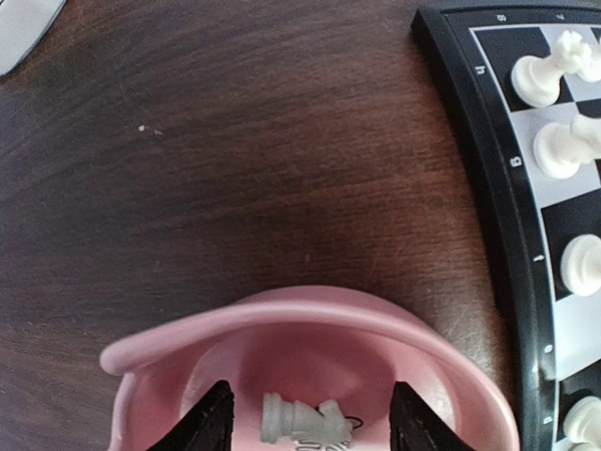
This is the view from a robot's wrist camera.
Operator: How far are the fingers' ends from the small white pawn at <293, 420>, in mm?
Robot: 11 mm
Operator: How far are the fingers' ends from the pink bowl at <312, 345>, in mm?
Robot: 18 mm
